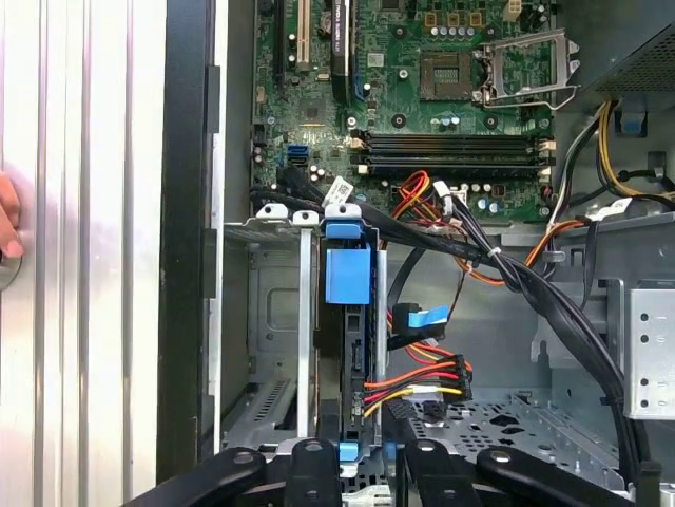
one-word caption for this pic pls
Computer
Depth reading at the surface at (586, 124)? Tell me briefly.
About 34.7 cm.
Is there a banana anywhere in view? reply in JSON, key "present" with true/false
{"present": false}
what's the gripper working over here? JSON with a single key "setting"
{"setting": "inside of an open desktop computer case"}
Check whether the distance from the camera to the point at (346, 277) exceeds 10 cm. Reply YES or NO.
YES
